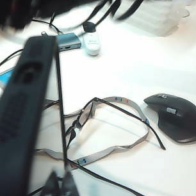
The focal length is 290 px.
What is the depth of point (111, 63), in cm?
67.5
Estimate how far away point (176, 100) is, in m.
0.53
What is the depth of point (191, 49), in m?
0.74
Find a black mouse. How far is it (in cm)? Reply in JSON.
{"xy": [177, 117], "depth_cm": 50.4}
